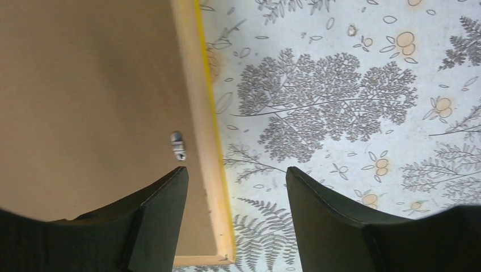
Operator: State the lateral offset of the small metal clip with respect to the gripper tips. Reply in plain English.
Robot: Should be 2.0 inches left.
Operator: State the lateral offset of the brown board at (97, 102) with respect to the gripper tips. Reply in plain English.
Robot: Should be 4.3 inches left.
Operator: Depth reading at the small metal clip? Reply in plain English.
Robot: Estimated at 7.7 inches.
